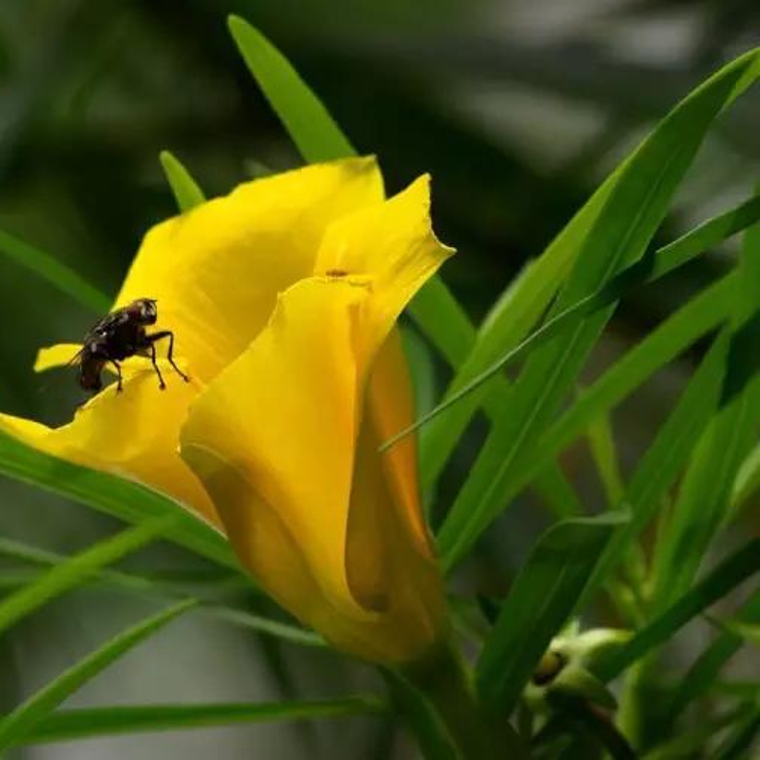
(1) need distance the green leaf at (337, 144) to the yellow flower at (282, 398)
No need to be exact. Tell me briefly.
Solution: approx 54 mm
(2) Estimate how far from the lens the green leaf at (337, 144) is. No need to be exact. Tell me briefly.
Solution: 247 mm.
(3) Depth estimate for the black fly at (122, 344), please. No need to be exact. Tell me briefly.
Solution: The depth is 241 mm.
